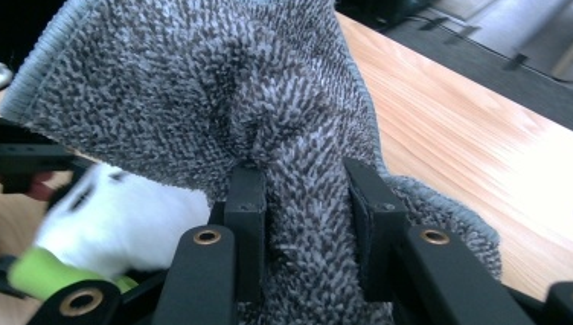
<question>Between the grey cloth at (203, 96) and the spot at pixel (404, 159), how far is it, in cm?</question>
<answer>Approximately 27.2 cm</answer>
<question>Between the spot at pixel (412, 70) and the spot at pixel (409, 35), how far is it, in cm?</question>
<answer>Approximately 126.5 cm</answer>
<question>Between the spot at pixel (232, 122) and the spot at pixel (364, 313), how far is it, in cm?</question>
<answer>Approximately 5.6 cm</answer>
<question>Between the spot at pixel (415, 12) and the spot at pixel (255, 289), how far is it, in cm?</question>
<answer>Approximately 175.7 cm</answer>
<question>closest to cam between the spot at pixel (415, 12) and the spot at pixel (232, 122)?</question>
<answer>The spot at pixel (232, 122)</answer>
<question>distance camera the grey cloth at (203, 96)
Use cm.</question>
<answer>Approximately 8.4 cm</answer>
